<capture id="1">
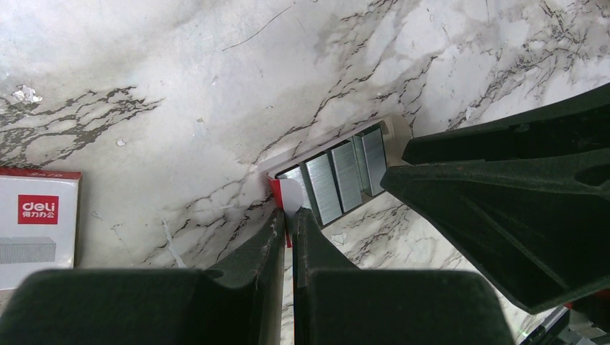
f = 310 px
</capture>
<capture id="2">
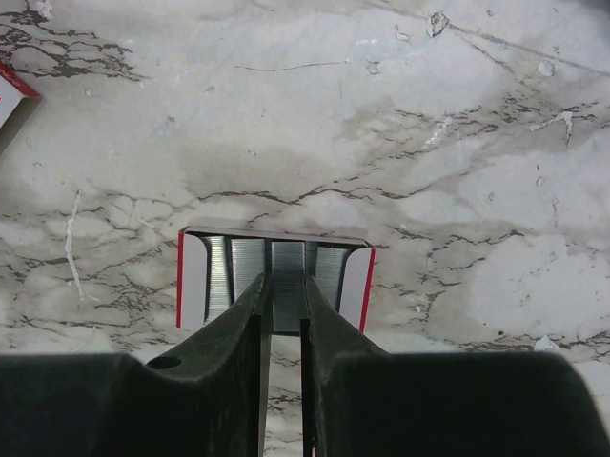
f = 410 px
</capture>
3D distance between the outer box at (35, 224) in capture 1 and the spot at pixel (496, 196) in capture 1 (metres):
0.161
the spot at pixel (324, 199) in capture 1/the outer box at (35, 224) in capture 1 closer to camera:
outer box at (35, 224) in capture 1
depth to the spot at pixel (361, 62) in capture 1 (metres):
0.156
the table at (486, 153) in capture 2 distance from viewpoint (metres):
0.150
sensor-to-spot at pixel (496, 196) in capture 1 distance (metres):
0.117
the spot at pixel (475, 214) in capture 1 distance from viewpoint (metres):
0.129
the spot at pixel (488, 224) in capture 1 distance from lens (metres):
0.127
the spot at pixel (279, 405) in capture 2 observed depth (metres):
0.178
